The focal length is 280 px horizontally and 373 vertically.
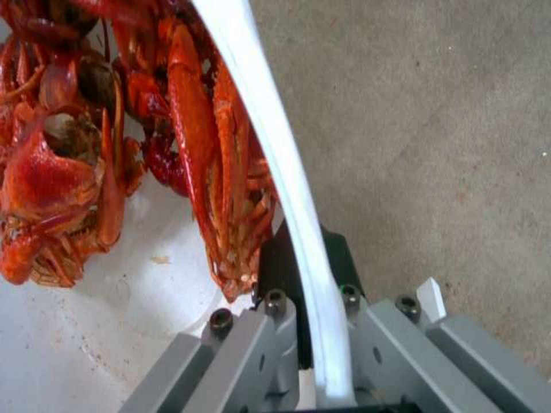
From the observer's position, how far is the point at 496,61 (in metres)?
0.596

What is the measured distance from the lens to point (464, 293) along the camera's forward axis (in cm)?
68.5

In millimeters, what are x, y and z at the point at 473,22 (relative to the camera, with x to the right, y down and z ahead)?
(421, -297, 593)

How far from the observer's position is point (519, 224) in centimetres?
63.6

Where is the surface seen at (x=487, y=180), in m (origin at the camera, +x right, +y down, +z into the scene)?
(0.479, -0.045, 0.634)

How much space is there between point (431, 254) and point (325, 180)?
0.291 m

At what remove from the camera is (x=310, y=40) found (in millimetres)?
678

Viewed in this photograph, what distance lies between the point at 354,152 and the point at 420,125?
0.154 m

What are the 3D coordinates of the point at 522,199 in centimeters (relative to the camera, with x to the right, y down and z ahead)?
(55.3, -1.2, 62.6)

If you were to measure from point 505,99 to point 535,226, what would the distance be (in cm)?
22.8

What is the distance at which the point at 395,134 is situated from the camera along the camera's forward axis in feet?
2.173

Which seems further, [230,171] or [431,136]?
[431,136]

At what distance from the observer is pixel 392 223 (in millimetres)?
692

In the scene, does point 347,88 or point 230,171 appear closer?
point 230,171

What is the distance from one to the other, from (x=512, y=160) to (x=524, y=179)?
4.0cm

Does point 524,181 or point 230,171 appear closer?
point 230,171

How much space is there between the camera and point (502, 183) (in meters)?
0.629

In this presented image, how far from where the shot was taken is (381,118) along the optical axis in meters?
0.664

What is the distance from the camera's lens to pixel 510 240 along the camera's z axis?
646 millimetres

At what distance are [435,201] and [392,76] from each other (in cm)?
24.4

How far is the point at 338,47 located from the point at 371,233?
34.9 centimetres
